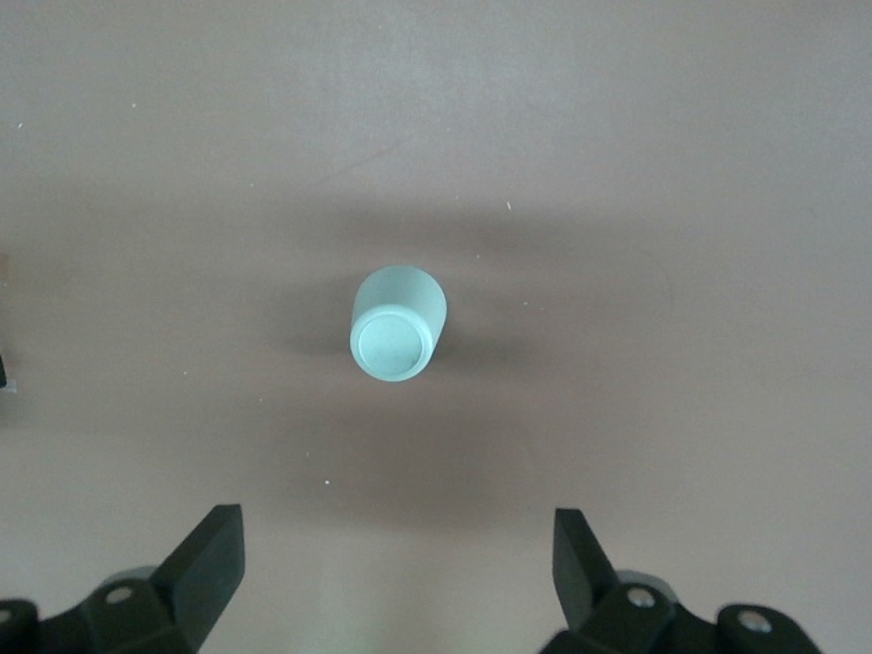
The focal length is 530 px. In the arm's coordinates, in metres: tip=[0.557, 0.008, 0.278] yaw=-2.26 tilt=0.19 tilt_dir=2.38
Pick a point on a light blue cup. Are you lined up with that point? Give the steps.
Light blue cup: pixel (401, 307)
Where the gripper would land: (423, 331)
Offset right in the picture ≈ -0.014 m
Offset up in the picture ≈ 0.016 m
Picture right, in the arm's axes = (cos(yaw), sin(yaw)) = (cos(-2.26), sin(-2.26)) = (-0.636, -0.772)
Picture up, in the arm's axes = (-sin(yaw), cos(yaw)) = (0.772, -0.636)
Move = offset right * picture right + offset up * picture up = -0.014 * (-0.636, -0.772) + 0.016 * (0.772, -0.636) = (0.021, 0.001) m
Goal = tip + move = (0.557, 0.008) + (0.021, 0.001) = (0.578, 0.009) m
Distance to move = sqrt(0.021^2 + 0.001^2) = 0.021 m
Lined up (within 0.02 m)? 0.021 >= 0.02, so no
